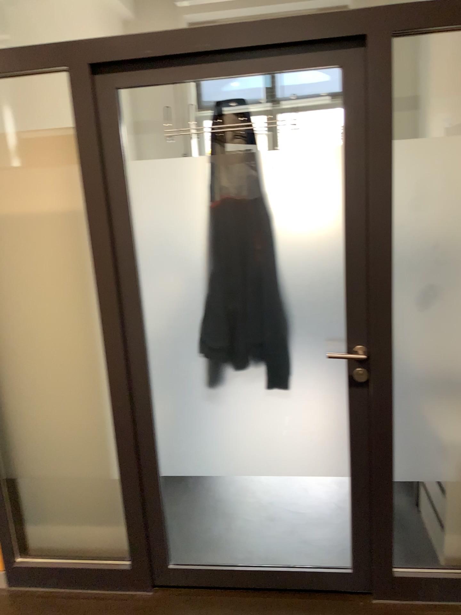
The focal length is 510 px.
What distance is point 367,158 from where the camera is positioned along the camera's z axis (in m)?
1.66

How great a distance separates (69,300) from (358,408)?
1.17m

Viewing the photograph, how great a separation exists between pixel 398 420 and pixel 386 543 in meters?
0.50

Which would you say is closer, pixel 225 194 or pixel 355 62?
pixel 355 62

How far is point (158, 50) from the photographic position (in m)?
1.66

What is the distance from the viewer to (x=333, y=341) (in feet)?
6.11

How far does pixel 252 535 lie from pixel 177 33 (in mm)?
2130

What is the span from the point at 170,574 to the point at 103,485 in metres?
0.46

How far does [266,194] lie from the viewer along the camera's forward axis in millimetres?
1783

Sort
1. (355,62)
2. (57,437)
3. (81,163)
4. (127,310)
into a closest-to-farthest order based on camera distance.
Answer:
(355,62) → (81,163) → (127,310) → (57,437)

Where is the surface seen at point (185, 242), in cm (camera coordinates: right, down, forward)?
(-16, -21, 183)

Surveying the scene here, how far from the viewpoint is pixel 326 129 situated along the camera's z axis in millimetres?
1692

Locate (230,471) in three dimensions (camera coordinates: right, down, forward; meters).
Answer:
(0.00, 0.66, 1.97)

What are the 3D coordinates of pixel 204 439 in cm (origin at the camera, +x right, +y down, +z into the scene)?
(-10, 54, 199)

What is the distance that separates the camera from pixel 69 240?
1.93 meters

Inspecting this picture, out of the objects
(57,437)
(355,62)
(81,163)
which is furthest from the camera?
(57,437)

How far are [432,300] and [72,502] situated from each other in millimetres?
1720

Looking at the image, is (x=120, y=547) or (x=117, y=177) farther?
(x=120, y=547)

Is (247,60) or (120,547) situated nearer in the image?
(247,60)

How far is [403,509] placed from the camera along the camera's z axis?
237 cm

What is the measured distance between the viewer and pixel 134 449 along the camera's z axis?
6.57ft

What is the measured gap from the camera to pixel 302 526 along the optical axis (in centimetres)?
245

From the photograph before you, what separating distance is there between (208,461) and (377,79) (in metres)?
1.48
